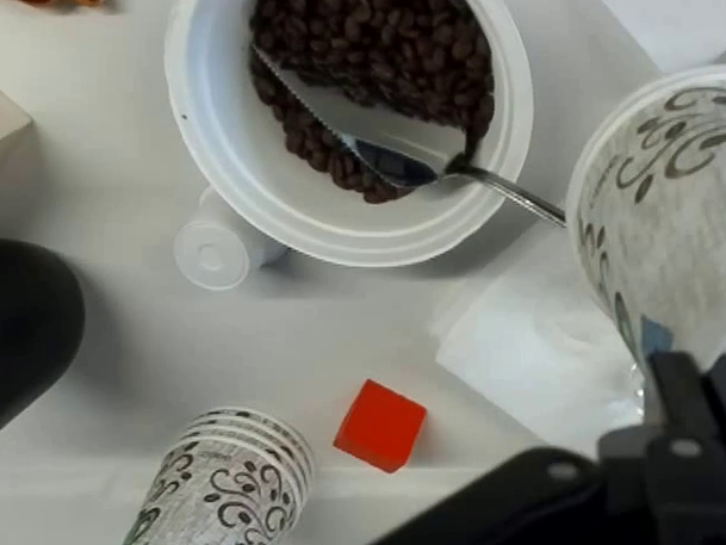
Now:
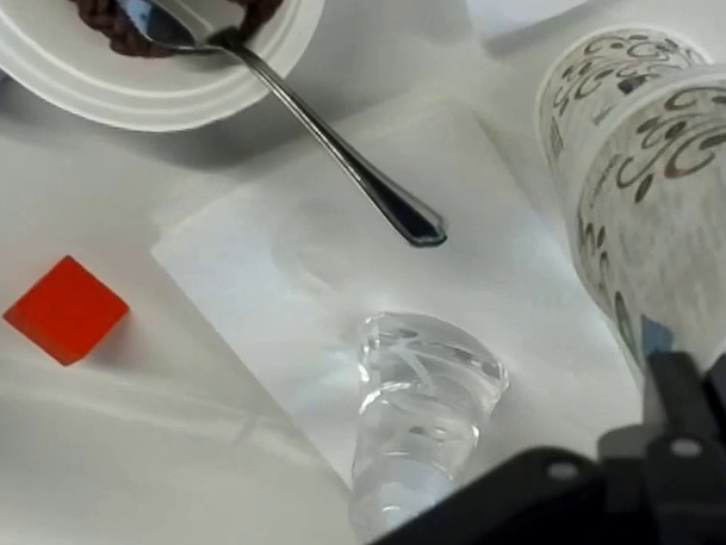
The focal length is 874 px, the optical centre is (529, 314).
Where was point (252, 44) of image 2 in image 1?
[477, 161]
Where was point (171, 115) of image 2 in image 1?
[428, 243]
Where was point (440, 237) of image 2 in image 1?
hidden
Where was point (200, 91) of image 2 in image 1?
[447, 215]
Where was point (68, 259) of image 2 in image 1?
[369, 382]
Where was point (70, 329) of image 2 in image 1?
[386, 441]
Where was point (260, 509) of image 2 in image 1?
out of view
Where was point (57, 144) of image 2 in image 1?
[339, 291]
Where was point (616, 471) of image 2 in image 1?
on the gripper
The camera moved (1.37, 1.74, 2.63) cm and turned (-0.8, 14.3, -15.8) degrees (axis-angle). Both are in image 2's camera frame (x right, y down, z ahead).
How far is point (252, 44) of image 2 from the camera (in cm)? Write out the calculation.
Match in image 1: (477, 161)
Lens distortion: small
Corrected for the turn = (477, 161) rotated by (0.8, -14.3, 15.8) degrees = (301, 102)
Shift in y = 102 - 44 = 58 px
Pixels from centre = 102 - 314 = -212 px
Depth = (focal length × move down - pixels from centre × move ahead) / shift = (874 × 1.74 - (-212) × 2.63) / 58 = (1520.76 - (-557.56)) / 58 = 2078.32 / 58 = 35.8 cm
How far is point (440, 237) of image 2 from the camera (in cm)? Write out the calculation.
Match in image 1: hidden, so can't triangulate
Depth ≈ 33.8 cm
